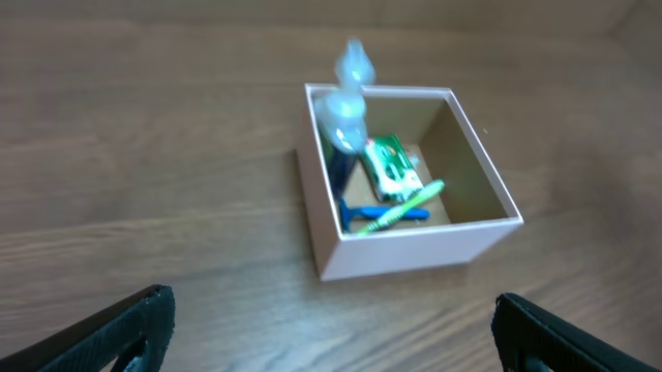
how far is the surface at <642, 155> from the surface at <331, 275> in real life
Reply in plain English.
The surface at <642, 155> lies at a distance from the surface at <331, 275> of about 62.9 cm.
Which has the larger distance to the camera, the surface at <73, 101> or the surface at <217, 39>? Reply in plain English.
Of the surface at <73, 101> and the surface at <217, 39>, the one with the larger depth is the surface at <217, 39>.
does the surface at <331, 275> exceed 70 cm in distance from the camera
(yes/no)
No
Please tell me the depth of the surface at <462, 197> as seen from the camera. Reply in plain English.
From the viewpoint of this photo, the surface at <462, 197> is 40.3 cm away.
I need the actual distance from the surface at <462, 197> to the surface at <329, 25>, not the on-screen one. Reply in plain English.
The surface at <329, 25> lies at a distance from the surface at <462, 197> of about 42.2 cm.
